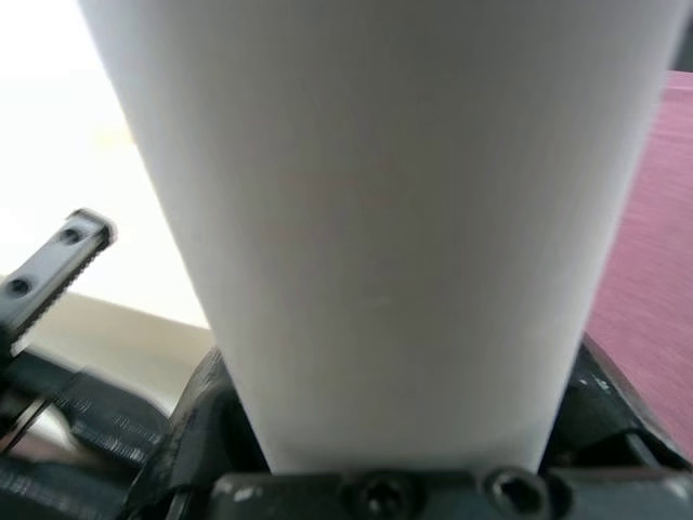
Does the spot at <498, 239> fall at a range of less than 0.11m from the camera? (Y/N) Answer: Y
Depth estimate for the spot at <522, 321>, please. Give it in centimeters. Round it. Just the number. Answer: 6
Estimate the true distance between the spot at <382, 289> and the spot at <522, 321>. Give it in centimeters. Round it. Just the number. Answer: 2
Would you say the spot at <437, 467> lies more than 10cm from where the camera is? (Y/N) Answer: N
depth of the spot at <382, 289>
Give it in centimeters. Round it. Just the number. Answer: 5
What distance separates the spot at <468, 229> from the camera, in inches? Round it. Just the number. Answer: 2
